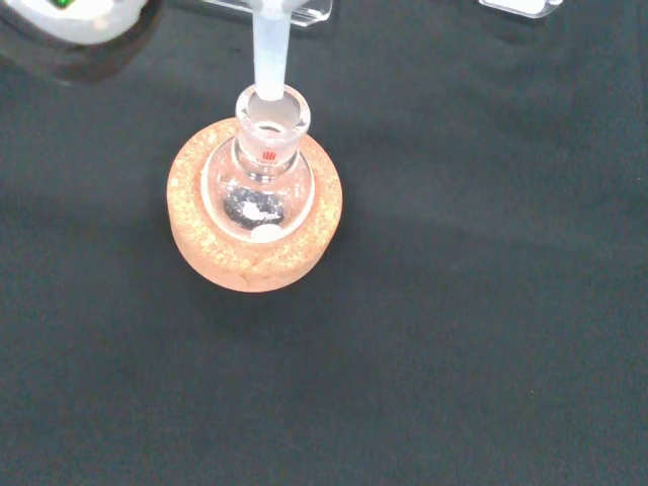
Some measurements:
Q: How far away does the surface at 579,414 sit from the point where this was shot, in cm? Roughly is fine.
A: 30 cm.
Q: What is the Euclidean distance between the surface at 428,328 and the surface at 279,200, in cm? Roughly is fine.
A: 10 cm.
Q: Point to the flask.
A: 261,192
